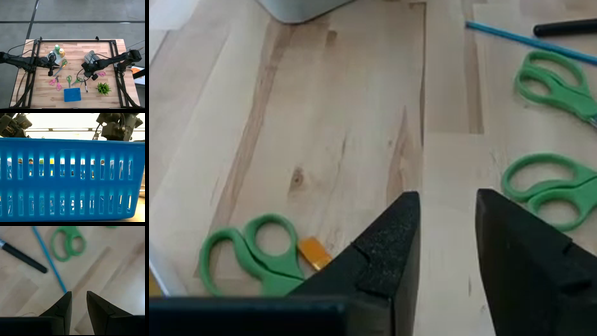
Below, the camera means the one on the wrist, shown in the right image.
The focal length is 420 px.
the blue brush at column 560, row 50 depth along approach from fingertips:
10 inches.
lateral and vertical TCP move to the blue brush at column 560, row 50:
Right 5 inches; up 0 inches.
